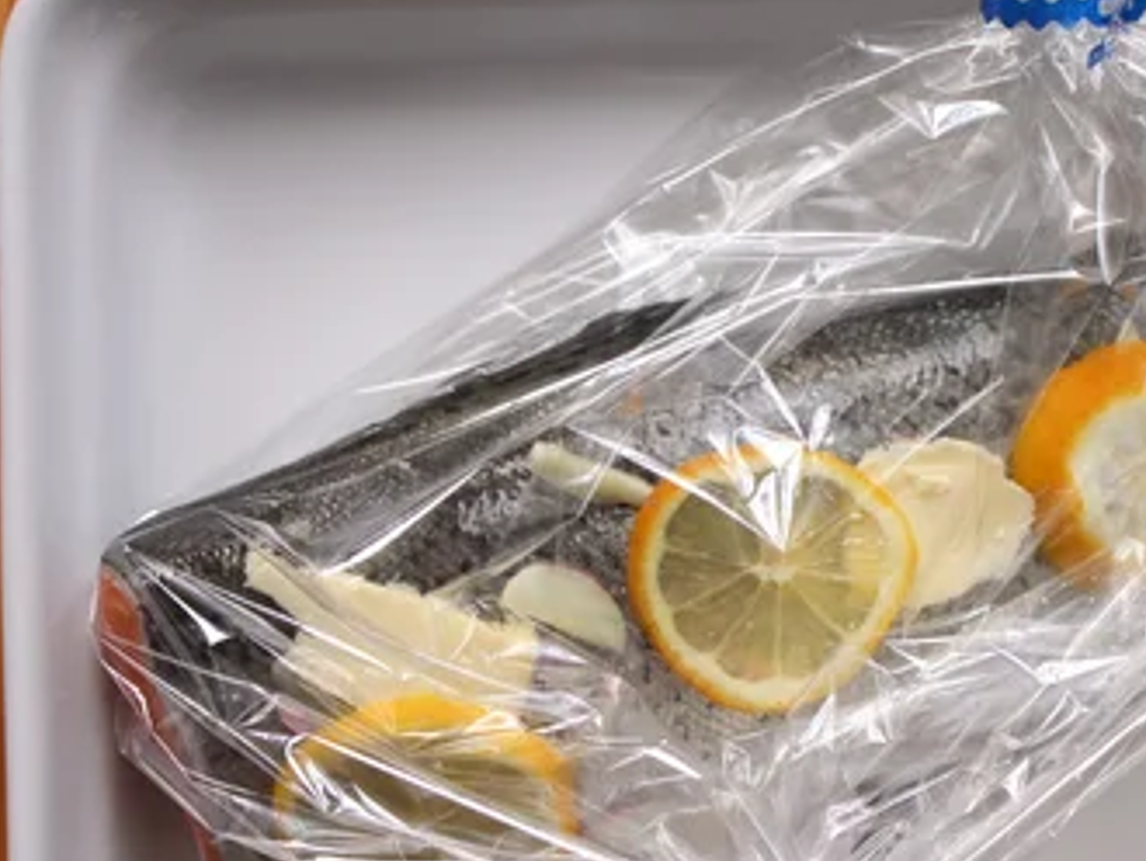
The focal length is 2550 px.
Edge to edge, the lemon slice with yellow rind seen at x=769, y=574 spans fifty-eight millimetres.
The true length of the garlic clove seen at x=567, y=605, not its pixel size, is twenty-five millimetres.
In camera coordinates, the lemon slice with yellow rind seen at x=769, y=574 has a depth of five hundred fourteen millimetres.
